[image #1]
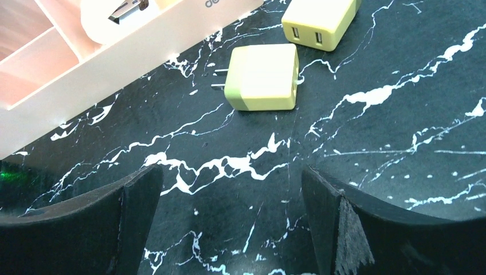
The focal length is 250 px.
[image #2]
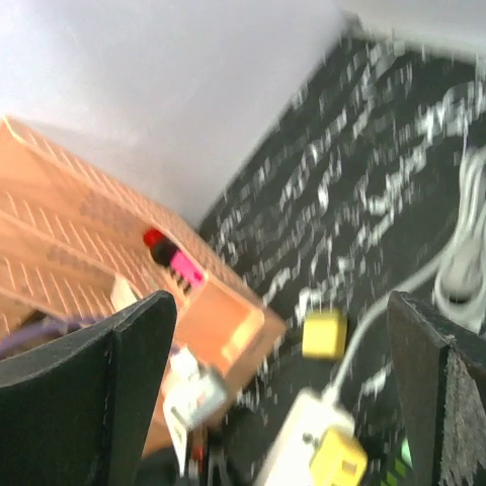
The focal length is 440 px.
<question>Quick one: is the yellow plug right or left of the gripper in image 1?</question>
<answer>Right</answer>
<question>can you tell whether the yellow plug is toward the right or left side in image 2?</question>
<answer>Right</answer>
